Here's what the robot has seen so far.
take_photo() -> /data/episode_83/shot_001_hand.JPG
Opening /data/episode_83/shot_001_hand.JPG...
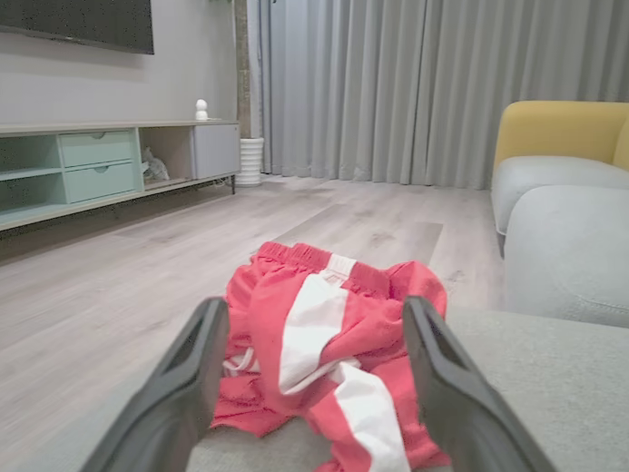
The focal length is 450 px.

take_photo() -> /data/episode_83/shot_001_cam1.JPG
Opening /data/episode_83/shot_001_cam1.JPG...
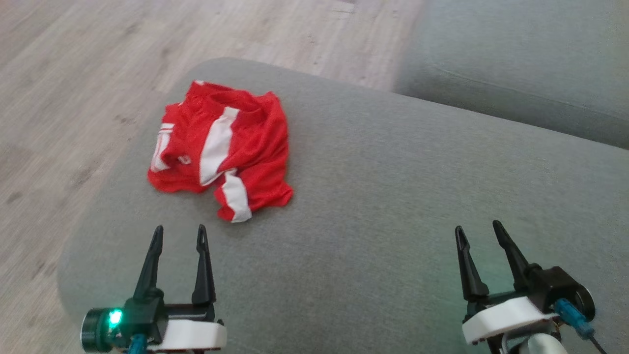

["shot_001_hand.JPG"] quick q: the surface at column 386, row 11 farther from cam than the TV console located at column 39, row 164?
Yes

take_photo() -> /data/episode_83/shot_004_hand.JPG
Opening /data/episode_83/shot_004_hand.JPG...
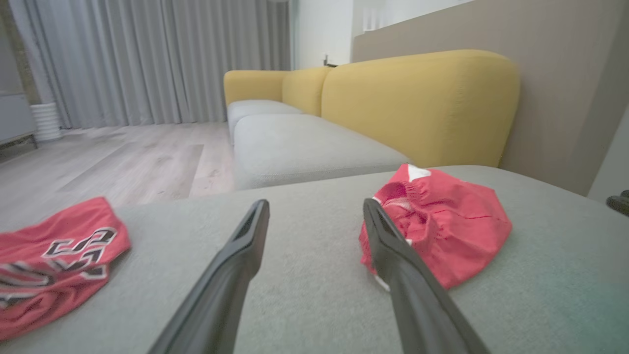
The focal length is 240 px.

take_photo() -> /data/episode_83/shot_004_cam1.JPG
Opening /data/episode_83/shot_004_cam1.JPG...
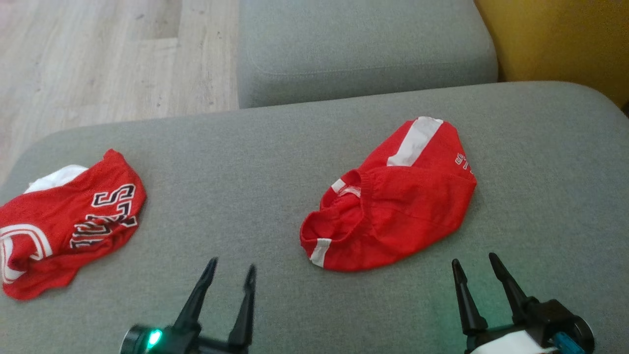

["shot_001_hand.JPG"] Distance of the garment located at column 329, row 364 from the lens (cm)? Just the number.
26

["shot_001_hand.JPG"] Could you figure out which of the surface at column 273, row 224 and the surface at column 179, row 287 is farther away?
surface at column 273, row 224

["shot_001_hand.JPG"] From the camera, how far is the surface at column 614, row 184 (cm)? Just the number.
161

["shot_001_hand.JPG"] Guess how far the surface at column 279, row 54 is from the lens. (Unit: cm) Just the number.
393

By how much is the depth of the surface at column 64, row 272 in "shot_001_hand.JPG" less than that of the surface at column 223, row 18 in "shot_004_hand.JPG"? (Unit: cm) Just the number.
140

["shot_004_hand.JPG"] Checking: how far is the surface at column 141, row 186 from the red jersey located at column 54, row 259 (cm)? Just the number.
139

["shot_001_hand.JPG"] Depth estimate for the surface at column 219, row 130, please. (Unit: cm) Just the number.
288

